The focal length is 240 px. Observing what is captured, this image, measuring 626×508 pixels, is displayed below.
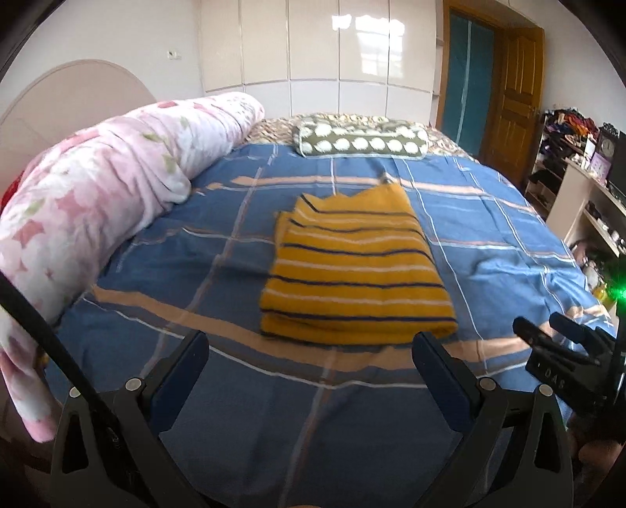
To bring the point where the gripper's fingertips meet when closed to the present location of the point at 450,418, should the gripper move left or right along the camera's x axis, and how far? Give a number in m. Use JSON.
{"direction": "right", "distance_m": 0.050}

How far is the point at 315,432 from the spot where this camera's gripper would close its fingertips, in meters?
0.115

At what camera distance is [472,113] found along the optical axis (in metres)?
2.192

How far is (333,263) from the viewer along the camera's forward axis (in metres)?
0.273

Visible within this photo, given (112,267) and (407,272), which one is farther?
(112,267)

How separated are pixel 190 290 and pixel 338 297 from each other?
193 millimetres

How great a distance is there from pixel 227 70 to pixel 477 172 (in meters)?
2.160

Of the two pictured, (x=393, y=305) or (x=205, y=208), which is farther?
(x=205, y=208)

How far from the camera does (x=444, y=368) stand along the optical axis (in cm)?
7.3

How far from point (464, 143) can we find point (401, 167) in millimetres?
3020

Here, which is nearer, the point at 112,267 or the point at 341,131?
the point at 112,267

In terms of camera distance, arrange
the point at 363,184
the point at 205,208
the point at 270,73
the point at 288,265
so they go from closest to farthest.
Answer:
1. the point at 288,265
2. the point at 205,208
3. the point at 363,184
4. the point at 270,73

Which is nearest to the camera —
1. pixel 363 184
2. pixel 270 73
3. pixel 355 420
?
pixel 355 420

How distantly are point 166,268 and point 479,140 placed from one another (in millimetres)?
3739

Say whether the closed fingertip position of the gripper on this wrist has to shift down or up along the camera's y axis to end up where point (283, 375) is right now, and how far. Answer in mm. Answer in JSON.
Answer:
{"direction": "down", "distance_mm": 72}

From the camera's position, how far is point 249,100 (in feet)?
3.303

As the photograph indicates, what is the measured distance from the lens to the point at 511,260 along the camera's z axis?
0.310 metres

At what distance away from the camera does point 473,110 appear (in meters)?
2.152

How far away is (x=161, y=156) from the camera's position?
358mm

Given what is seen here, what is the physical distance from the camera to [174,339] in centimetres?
22.4

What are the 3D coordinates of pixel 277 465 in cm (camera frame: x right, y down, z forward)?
(-2.7, 16.9, 14.3)

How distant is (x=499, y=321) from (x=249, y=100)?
4.335ft

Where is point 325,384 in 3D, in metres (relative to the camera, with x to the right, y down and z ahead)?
(0.013, 0.114, 0.200)

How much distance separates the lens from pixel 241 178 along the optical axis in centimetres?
54.9

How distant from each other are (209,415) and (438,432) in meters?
0.211

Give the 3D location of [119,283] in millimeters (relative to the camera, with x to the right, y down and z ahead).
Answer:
(-307, 35, 293)

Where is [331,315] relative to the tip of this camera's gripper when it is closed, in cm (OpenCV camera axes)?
(2.0, 2.1, 10.8)
